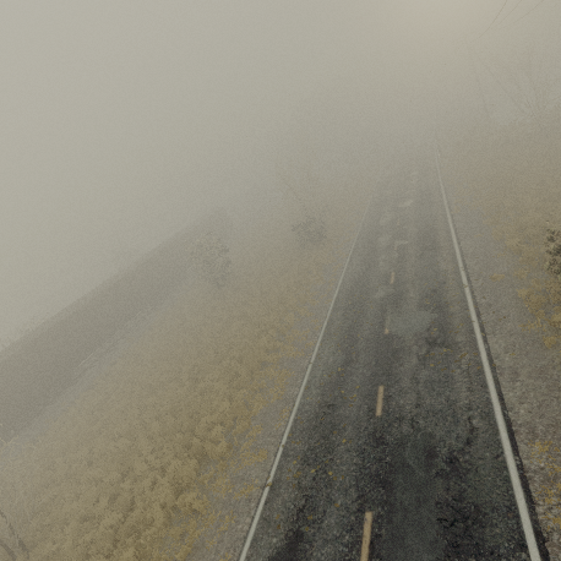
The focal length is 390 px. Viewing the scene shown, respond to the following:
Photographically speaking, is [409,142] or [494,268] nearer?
[494,268]

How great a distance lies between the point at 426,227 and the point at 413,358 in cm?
1509

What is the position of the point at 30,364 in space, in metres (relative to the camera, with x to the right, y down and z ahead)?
(-17.39, 5.76, 26.36)

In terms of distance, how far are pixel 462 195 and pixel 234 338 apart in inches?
855

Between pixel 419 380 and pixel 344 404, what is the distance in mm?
2904

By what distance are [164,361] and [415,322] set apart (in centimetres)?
1690

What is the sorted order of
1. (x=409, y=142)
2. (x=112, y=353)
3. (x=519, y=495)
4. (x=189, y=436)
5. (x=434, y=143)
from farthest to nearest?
1. (x=409, y=142)
2. (x=434, y=143)
3. (x=112, y=353)
4. (x=189, y=436)
5. (x=519, y=495)

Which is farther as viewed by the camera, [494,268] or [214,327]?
[214,327]

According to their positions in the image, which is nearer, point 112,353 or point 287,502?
point 287,502

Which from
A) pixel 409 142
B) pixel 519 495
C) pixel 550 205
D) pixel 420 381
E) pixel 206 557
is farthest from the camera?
pixel 409 142

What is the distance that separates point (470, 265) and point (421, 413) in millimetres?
10978

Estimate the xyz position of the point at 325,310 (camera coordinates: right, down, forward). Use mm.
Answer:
(2591, 1723, 24247)

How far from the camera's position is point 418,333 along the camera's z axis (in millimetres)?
17867

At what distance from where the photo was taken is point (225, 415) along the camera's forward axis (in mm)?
18731

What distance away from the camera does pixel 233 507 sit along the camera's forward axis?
13.9 metres

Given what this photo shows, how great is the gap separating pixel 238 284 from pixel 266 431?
2076 centimetres

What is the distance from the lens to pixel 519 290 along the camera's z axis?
17.4m

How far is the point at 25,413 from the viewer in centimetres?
2596

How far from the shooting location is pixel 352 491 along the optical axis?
1229cm

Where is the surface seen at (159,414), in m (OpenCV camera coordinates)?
(-6.59, 7.16, 21.37)

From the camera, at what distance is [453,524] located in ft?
34.3

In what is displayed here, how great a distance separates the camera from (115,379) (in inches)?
1112
